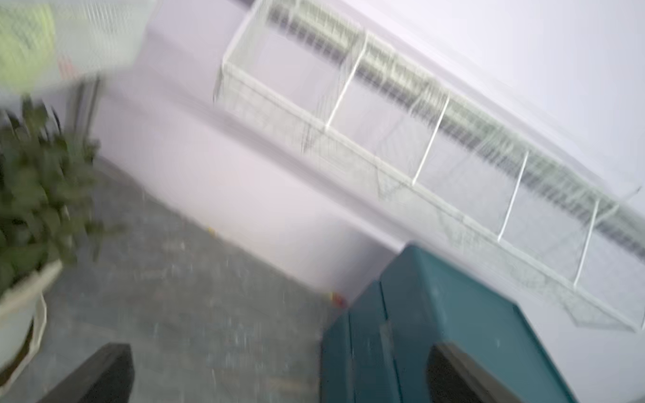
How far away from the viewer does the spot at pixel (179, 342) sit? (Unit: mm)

396 millimetres.

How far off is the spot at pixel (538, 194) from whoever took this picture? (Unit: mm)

537 millimetres.

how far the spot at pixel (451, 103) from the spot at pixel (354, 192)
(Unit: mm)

188 millimetres.

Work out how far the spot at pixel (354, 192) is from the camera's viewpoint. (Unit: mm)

551 millimetres.

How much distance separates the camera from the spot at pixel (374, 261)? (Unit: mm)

609 millimetres.

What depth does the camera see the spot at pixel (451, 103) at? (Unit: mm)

469 millimetres.

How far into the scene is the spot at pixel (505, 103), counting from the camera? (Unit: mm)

481 millimetres.

